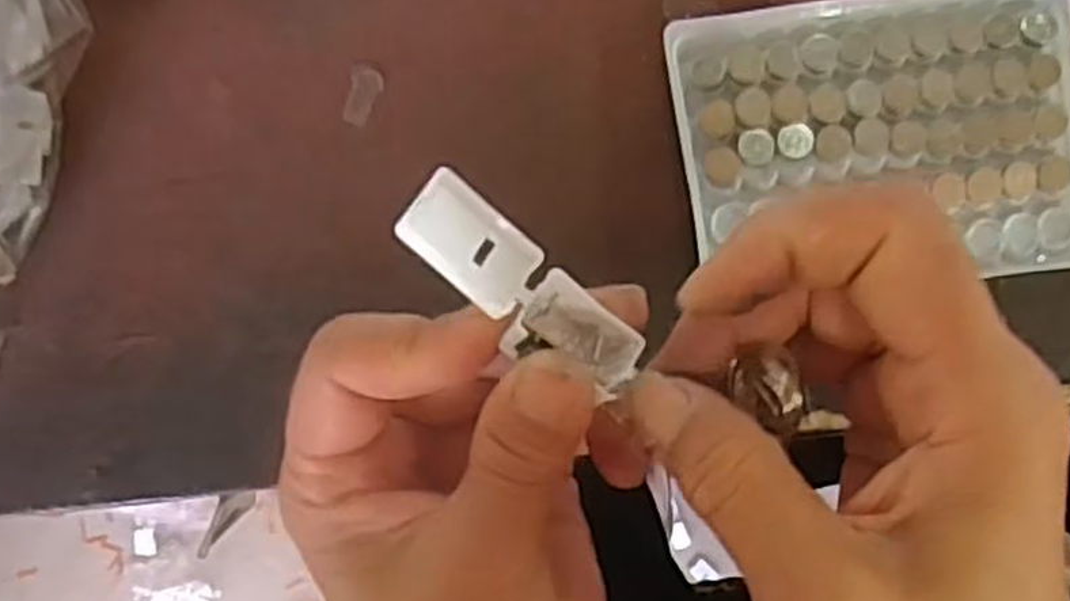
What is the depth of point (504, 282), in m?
0.205
